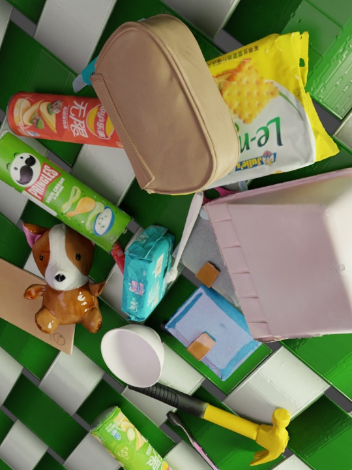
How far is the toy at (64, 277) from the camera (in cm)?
100.3
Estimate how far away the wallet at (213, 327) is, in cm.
94.5
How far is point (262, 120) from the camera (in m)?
0.73
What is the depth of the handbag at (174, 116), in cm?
71.3
